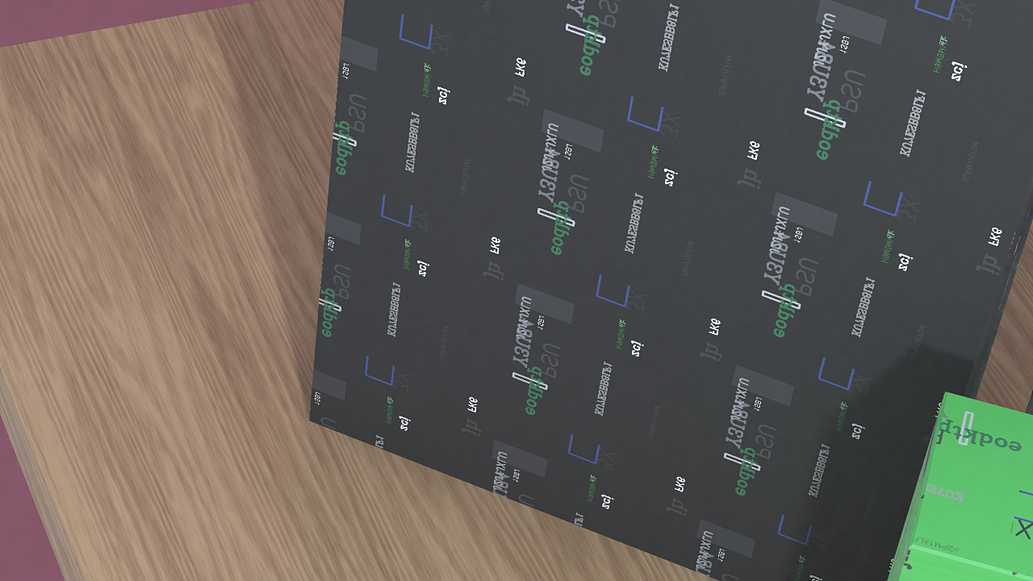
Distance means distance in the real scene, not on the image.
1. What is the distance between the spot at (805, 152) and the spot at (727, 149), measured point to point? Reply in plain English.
I'd say 0.025 m.
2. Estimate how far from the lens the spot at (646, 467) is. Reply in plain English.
Maybe 0.996 m.
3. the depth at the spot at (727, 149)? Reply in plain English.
It's 0.891 m away.
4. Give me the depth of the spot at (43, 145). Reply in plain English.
1.137 m from the camera.
